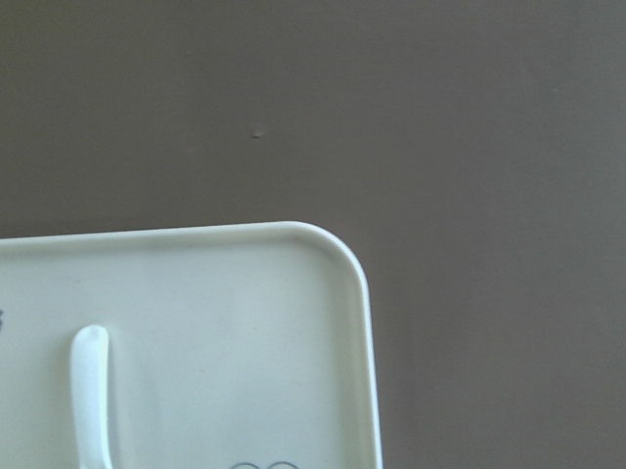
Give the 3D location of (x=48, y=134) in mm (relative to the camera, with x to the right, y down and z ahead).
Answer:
(-134, -50, 227)

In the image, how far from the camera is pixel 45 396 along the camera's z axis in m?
0.237

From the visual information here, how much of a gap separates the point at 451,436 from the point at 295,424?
76 millimetres

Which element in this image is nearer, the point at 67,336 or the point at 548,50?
the point at 548,50

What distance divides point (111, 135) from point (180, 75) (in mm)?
46

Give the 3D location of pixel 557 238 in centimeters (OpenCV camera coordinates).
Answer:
(11.0, 0.3, 20.5)

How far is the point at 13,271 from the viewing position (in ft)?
0.766

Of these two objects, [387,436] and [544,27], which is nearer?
[544,27]

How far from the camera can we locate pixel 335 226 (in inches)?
8.49

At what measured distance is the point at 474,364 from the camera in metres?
0.214

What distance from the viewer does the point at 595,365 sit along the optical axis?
20.8cm

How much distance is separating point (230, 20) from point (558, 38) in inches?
5.81

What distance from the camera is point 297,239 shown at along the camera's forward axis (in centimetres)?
21.5

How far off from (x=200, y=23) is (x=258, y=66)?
0.035 metres

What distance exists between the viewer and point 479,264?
8.26 inches

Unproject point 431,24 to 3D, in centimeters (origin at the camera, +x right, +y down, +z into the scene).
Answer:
(5.3, -9.3, 20.2)

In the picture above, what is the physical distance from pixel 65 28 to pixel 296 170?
0.440 feet

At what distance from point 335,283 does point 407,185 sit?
5.7 centimetres

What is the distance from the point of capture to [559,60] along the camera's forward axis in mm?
198

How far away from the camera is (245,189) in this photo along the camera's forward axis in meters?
0.219
